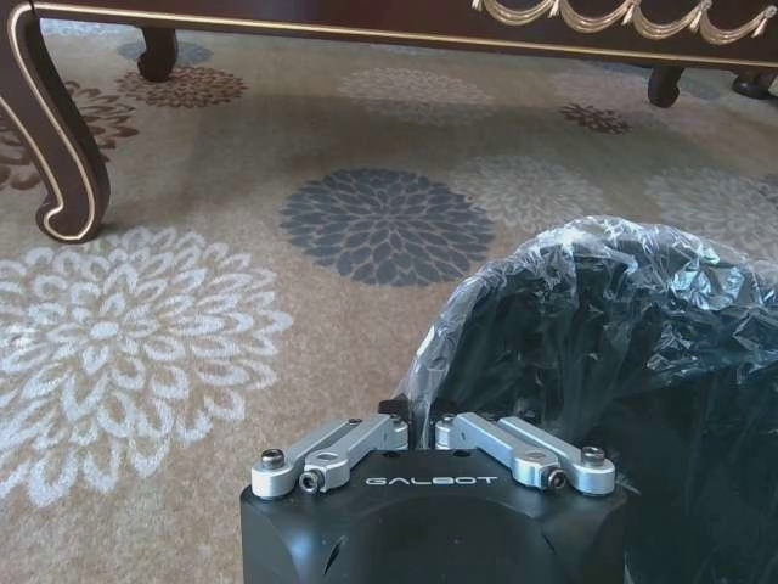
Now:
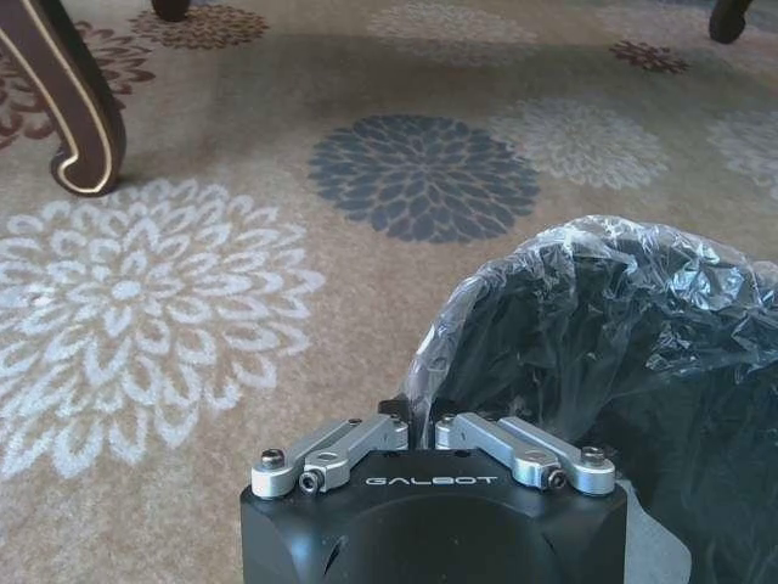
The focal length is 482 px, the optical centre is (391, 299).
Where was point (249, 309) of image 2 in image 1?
[221, 347]
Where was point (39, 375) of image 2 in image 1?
[17, 410]
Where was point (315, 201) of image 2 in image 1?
[286, 248]
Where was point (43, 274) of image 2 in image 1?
[24, 316]
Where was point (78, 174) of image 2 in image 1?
[62, 222]
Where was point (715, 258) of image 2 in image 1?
moved
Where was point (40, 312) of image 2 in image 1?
[20, 351]
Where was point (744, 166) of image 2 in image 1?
[677, 216]
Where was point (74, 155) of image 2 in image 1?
[60, 204]
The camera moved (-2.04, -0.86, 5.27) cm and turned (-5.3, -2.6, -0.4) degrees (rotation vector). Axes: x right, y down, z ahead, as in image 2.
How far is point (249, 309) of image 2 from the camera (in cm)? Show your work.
Match in image 1: (221, 347)
Lens distortion: small
Corrected for the turn = (221, 347) rotated by (5.3, 2.6, 0.4) degrees = (246, 301)
Shift in y = 301 - 309 = -8 px, too small to triangulate
Depth by eye ~ 56.0 cm
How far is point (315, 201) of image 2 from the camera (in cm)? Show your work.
Match in image 1: (286, 248)
Lens distortion: small
Corrected for the turn = (286, 248) rotated by (5.3, 2.6, 0.4) degrees = (308, 202)
Shift in x = 308 - 315 = -7 px, too small to triangulate
Depth by eye ~ 71.0 cm
